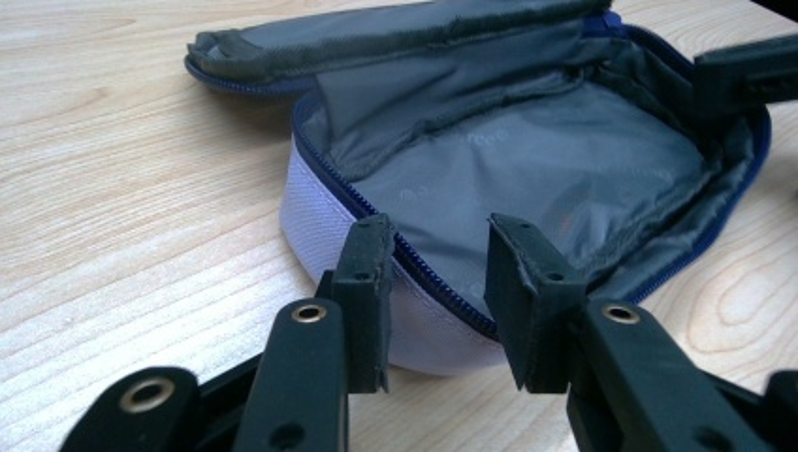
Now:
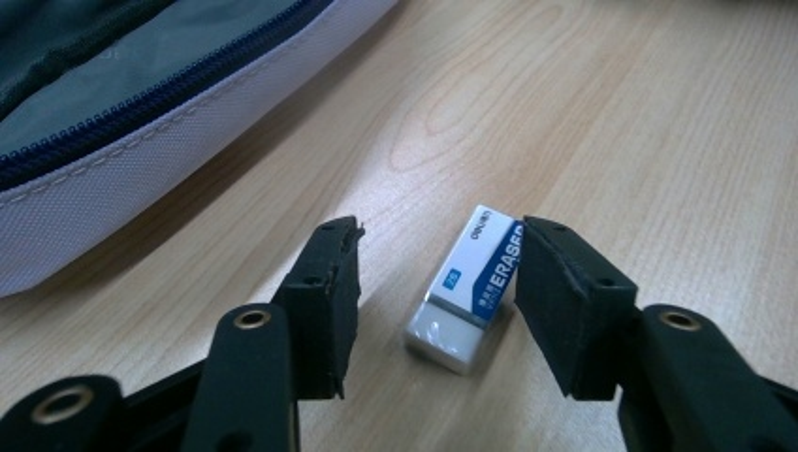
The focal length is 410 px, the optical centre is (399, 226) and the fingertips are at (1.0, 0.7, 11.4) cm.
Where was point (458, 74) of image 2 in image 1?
[743, 269]
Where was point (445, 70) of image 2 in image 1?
[729, 261]
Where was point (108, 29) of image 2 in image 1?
[461, 114]
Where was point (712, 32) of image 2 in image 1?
out of view
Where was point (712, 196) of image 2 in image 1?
out of view
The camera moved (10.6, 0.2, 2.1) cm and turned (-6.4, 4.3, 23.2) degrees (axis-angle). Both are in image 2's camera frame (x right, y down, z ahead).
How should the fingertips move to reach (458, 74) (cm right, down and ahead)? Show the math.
Same point in image 1: (743, 269)
Lens distortion: small
Corrected for the turn = (743, 269) rotated by (6.4, -4.3, -23.2) degrees = (679, 96)
Parallax in x = 679 − 458 = 221 px
Pixels from centre = 679 − 399 = 280 px
Depth = (focal length × move right − pixels from centre × move ahead) ÷ parallax = (410 × 10.6 − 280 × 2.1) ÷ 221 = (4346 − 588) ÷ 221 = 3758 ÷ 221 = 17.0 cm
Right of the camera = (x − centre x) × depth ÷ focal length = (458 − 399) × 17.0 ÷ 410 = 2.4 cm
Down from the camera = (y − centre y) × depth ÷ focal length = (74 − 226) × 17.0 ÷ 410 = -6.3 cm
From the fingertips = (right, down, depth) − fingertips = (2.4, -6.3, 17.0) − (1.0, 0.7, 11.4) = (1.4, -7.0, 5.6) cm
If I closed now, would that point be between the fingertips? no
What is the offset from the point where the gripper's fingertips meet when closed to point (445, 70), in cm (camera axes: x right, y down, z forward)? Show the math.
Same point in image 1: (729, 261)
Lens distortion: small
Corrected for the turn = (729, 261) rotated by (6.4, -4.3, -23.2) degrees = (665, 94)
Parallax in x = 665 − 445 = 220 px
Pixels from centre = 665 − 399 = 266 px
Depth = (focal length × move right − pixels from centre × move ahead) ÷ parallax = (410 × 10.6 − 266 × 2.1) ÷ 220 = (4346 − 558.6) ÷ 220 = 3787.4 ÷ 220 = 17.2 cm
Right of the camera = (x − centre x) × depth ÷ focal length = (445 − 399) × 17.2 ÷ 410 = 1.9 cm
Down from the camera = (y − centre y) × depth ÷ focal length = (70 − 226) × 17.2 ÷ 410 = -6.5 cm
From the fingertips = (right, down, depth) − fingertips = (1.9, -6.5, 17.2) − (1.0, 0.7, 11.4) = (0.9, -7.2, 5.8) cm
If I closed now, would that point be between the fingertips? no
